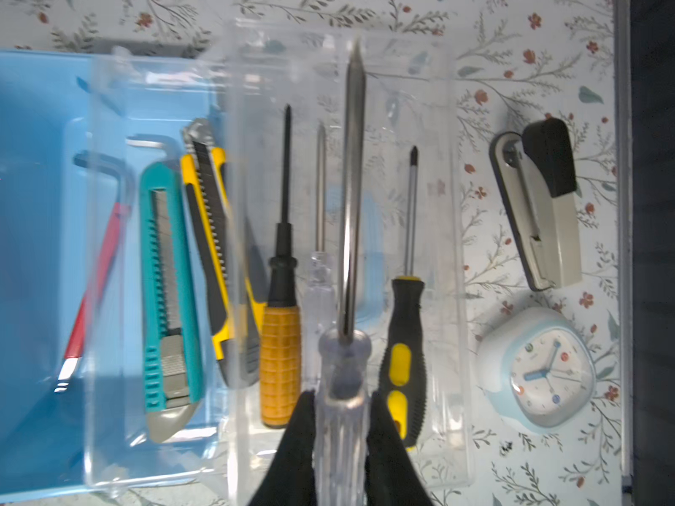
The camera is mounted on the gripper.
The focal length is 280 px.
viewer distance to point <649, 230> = 34cm
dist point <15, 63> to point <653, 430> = 68cm
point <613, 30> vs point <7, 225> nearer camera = point <7, 225>
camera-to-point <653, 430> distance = 33cm
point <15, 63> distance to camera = 19cm
